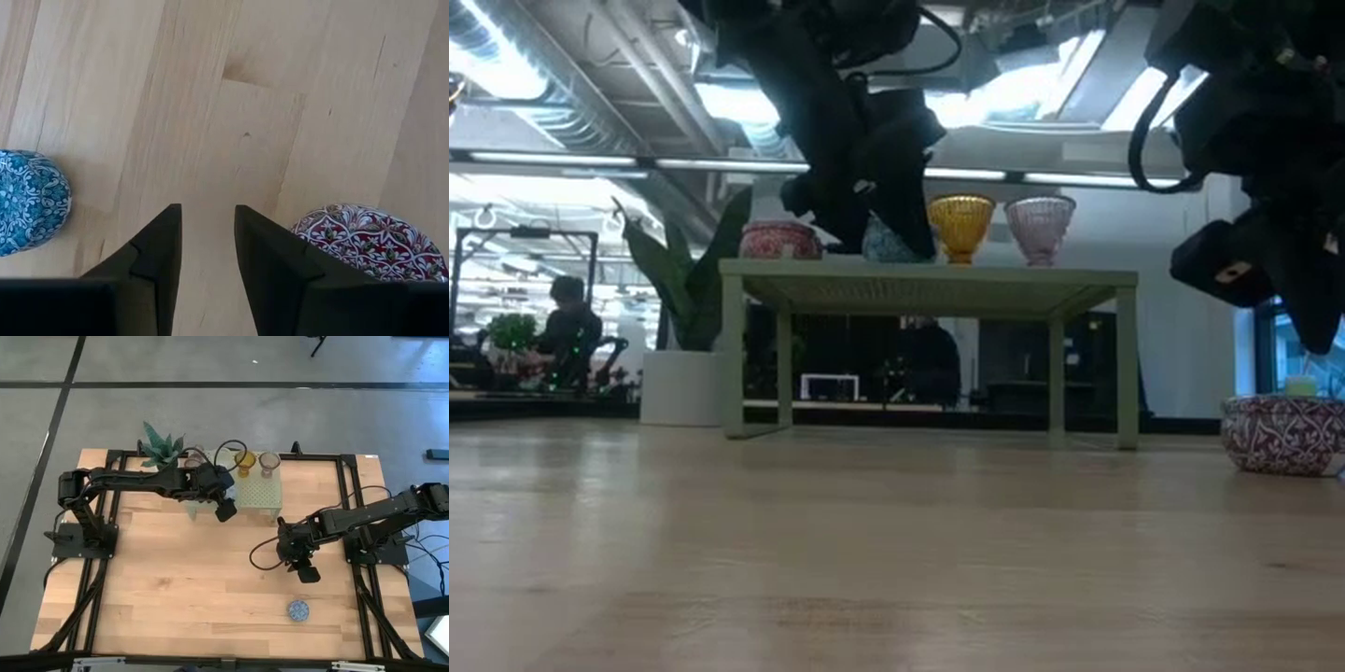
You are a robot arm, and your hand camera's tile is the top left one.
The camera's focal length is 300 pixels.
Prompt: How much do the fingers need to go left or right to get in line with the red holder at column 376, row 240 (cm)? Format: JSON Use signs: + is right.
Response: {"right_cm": 6.2}

